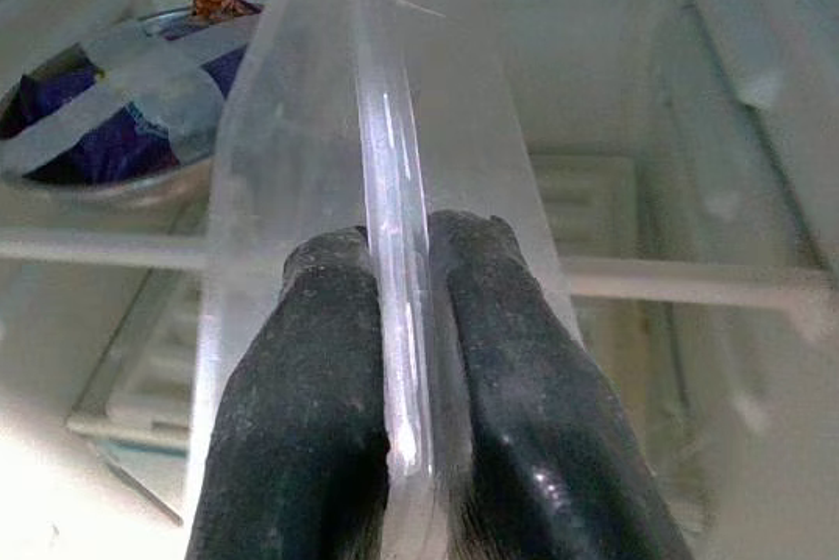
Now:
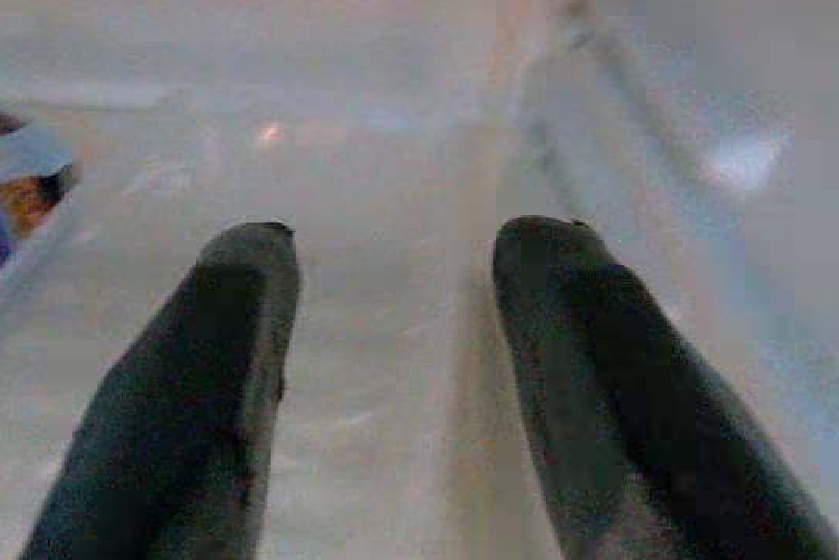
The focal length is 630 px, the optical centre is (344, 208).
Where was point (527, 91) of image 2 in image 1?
out of view
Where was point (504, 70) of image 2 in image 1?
out of view
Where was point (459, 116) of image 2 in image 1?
out of view
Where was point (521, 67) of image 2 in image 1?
out of view
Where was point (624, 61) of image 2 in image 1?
out of view
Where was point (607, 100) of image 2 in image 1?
out of view
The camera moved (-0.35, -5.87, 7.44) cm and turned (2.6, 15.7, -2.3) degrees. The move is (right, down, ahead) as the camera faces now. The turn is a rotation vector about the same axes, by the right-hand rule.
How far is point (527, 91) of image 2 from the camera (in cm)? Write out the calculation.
In image 1: out of view, so can't triangulate
Depth ≈ 27.2 cm
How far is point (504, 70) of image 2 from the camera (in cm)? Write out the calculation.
In image 1: out of view, so can't triangulate
Depth ≈ 27.1 cm
